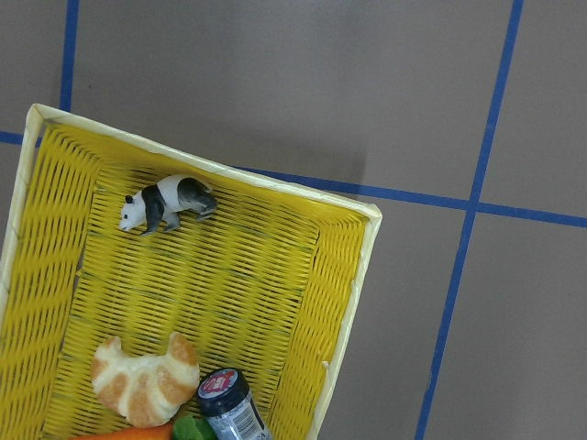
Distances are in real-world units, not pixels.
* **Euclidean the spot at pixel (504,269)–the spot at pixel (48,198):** 17.3 inches
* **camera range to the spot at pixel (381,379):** 17.8 inches
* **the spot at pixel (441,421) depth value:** 18.3 inches
